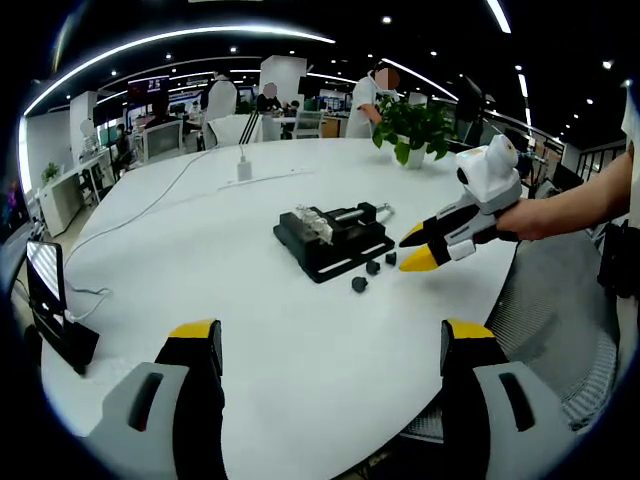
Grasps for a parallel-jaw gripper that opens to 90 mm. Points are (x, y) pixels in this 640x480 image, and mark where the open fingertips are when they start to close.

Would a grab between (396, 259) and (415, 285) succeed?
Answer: No

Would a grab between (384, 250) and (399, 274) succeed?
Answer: Yes

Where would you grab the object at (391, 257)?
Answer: [[382, 249], [400, 275]]

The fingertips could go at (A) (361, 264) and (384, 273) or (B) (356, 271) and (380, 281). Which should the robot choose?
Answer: A

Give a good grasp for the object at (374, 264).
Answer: [[354, 265], [389, 274]]

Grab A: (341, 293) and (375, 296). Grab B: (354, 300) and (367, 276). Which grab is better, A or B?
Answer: B

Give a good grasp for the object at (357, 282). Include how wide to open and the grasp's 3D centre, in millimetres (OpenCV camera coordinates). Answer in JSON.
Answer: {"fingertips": [[349, 271], [369, 305]], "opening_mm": 58, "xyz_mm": [38, 66, 246]}

